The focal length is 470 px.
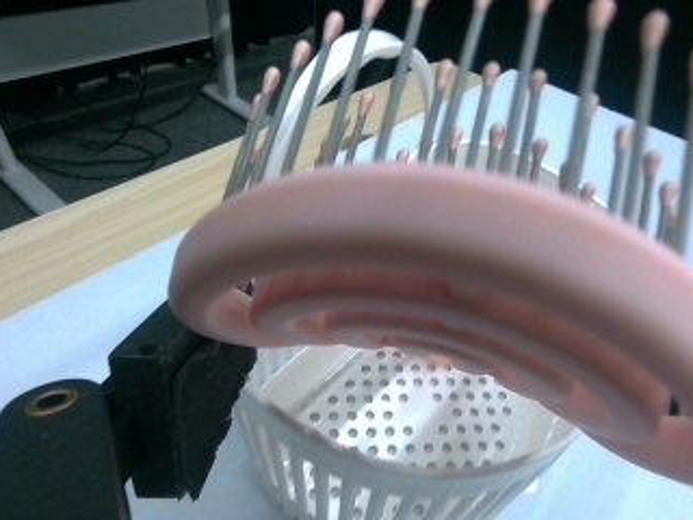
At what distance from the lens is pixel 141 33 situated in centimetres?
152.2

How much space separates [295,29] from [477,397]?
2486 millimetres

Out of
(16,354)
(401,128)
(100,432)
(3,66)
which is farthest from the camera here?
(3,66)

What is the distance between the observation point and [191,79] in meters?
1.944

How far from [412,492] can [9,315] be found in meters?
0.261

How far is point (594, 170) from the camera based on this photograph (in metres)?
0.407

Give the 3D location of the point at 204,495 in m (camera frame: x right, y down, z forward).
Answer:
(-0.058, 0.097, 0.199)

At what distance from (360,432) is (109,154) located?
1565 millimetres

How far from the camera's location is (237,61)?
2134 millimetres

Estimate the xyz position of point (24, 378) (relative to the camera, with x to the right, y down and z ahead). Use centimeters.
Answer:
(-15.0, 5.5, 23.2)

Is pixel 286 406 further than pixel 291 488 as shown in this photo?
Yes

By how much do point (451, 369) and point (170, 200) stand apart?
24.2 centimetres

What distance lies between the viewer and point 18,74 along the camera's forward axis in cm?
134.1

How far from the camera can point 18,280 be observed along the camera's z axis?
0.966 ft

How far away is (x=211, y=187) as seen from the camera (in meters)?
0.375

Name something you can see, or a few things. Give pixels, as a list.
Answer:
- pink brush (490, 315)

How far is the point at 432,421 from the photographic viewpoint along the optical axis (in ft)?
0.715

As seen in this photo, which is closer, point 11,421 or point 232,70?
point 11,421
